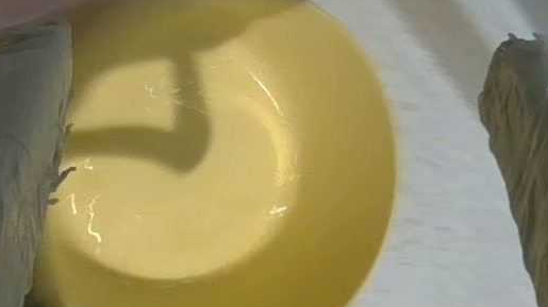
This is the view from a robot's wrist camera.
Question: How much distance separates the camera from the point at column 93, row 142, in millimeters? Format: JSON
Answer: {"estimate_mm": 244}

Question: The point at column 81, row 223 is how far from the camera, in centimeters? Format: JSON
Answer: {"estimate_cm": 24.8}

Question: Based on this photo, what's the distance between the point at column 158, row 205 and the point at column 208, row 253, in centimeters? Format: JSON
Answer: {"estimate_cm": 2.7}

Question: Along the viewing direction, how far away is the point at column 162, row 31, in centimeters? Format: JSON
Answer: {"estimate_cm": 24.2}

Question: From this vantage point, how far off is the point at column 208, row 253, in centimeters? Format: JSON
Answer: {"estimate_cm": 26.6}

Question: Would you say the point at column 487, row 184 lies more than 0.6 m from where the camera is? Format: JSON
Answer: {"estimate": false}

